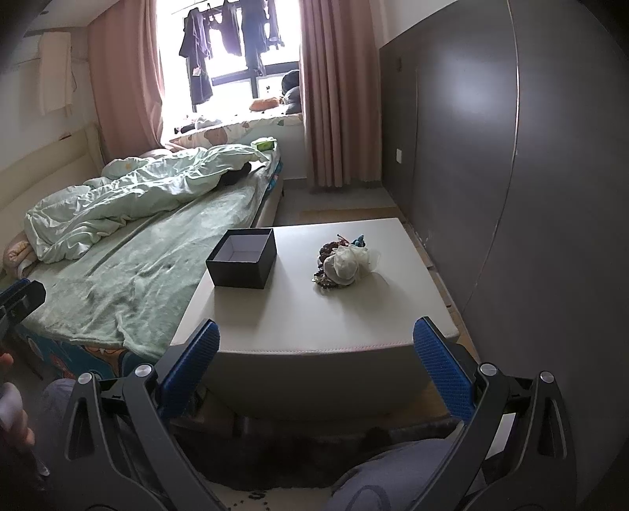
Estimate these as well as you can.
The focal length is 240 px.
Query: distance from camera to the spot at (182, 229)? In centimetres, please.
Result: 65.2cm.
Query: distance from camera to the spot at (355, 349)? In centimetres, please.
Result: 30.1cm.
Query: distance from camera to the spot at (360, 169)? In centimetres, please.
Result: 185.8cm.
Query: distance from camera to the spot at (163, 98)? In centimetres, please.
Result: 143.3cm.
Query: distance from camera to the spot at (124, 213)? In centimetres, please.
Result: 75.6cm.
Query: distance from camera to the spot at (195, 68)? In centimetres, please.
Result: 158.5cm.
